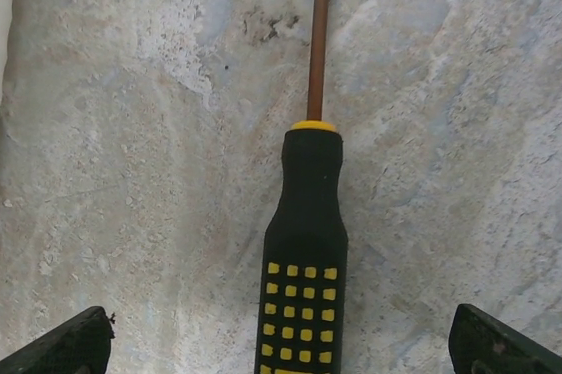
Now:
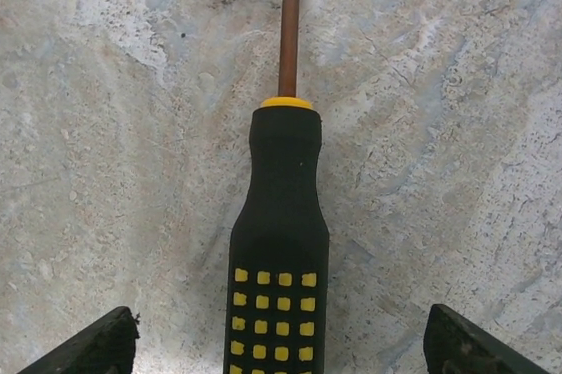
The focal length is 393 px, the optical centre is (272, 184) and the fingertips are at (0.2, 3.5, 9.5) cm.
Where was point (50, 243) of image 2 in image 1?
[108, 241]
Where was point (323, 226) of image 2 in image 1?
[343, 231]
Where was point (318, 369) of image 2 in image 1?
[337, 350]
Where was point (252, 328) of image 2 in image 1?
[282, 313]
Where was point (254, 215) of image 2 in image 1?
[285, 218]
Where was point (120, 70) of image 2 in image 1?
[172, 95]
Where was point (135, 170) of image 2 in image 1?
[182, 180]
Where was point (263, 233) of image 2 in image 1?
[292, 233]
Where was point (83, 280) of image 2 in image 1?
[135, 273]
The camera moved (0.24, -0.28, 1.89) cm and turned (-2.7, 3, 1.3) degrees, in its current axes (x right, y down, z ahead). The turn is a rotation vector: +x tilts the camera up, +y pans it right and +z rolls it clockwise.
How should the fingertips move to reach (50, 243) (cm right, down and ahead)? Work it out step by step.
Same point in image 1: (108, 241)
Lens distortion: small
With the camera's turn undone = (108, 241) rotated by (2.7, -3, -1.3) degrees = (86, 227)
Shift in x = 86 - 50 = 36 px
Pixels from centre = 86 - 272 = -186 px
Depth = (focal length · move right - pixels from centre · move ahead) / shift = (393 · 0.24 - (-186) · 1.89) / 36 = (94.32 - (-351.54)) / 36 = 445.86 / 36 = 12.4 cm
Right of the camera = (x - centre x) · depth / focal length = (50 - 272) · 12.4 / 393 = -7.0 cm
Down from the camera = (y - centre y) · depth / focal length = (243 - 184) · 12.4 / 393 = 1.9 cm
Offset = (right, down, depth) - fingertips = (-7.0, 1.9, 12.4) - (0.2, 3.5, 9.5) = (-7.2, -1.6, 2.9) cm
Between the fingers? no
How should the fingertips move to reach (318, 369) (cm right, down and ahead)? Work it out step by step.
Same point in image 1: (337, 350)
Lens distortion: small
With the camera's turn undone = (337, 350) rotated by (2.7, -3, -1.3) degrees = (318, 326)
Shift in y = 326 - 369 = -43 px
Pixels from centre = 326 - 184 = 142 px
Depth = (focal length · move down - pixels from centre · move ahead) / shift = (393 · (-0.28) - 142 · 1.89) / (-43) = (-110.04 - 268.38) / (-43) = -378.42 / (-43) = 8.8 cm
Right of the camera = (x - centre x) · depth / focal length = (318 - 272) · 8.8 / 393 = 1.0 cm
Down from the camera = (y - centre y) · depth / focal length = (369 - 184) · 8.8 / 393 = 4.1 cm
Offset = (right, down, depth) - fingertips = (1.0, 4.1, 8.8) - (0.2, 3.5, 9.5) = (0.8, 0.6, -0.7) cm
Between the fingers? yes
